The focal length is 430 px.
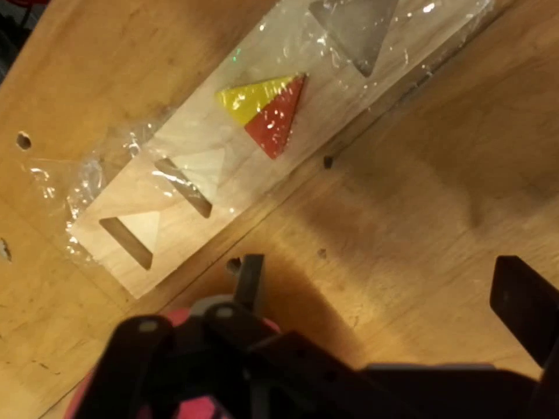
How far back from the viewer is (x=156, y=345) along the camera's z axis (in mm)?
101

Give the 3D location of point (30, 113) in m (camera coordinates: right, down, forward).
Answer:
(-0.129, -0.050, 0.229)

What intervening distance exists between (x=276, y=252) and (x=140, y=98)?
0.331 ft

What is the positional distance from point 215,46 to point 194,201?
0.070 m

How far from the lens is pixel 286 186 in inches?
8.10

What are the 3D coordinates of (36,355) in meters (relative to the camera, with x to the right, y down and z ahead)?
(-0.165, 0.100, 0.298)

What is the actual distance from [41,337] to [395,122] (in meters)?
0.264

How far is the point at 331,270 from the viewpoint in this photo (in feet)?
0.706

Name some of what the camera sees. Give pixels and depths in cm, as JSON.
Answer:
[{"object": "red-and-yellow triangle", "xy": [269, 111], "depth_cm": 16.6}, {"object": "wooden strip", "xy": [242, 162], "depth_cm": 19.0}]

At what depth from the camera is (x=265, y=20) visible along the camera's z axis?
0.167 meters

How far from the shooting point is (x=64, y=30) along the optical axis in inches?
8.18

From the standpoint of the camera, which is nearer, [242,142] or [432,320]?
[242,142]

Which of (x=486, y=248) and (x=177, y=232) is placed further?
(x=177, y=232)

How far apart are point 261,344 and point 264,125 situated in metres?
0.097

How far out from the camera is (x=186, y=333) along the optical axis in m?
0.115

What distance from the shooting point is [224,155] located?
19.1 cm

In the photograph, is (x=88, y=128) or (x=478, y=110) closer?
(x=478, y=110)

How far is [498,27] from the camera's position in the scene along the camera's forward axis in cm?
16.0
